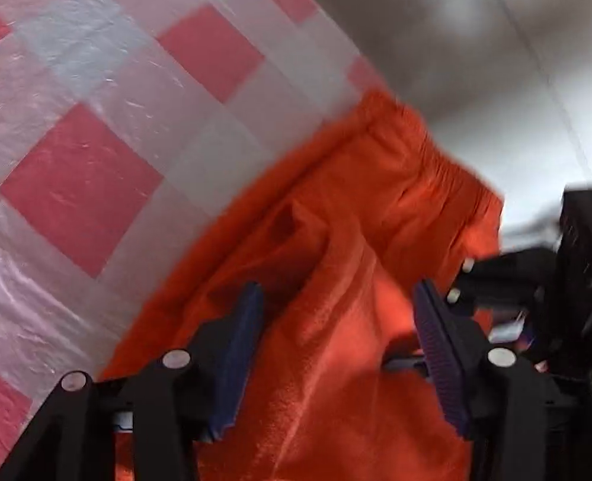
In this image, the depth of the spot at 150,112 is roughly sixteen centimetres.
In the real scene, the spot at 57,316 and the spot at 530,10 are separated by one hundred fifteen centimetres, point to point.
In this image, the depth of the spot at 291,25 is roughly twenty-four centimetres.
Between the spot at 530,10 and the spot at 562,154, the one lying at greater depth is the spot at 562,154.
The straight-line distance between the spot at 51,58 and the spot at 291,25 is eighteen centimetres.
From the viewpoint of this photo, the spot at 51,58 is twelve centimetres away.
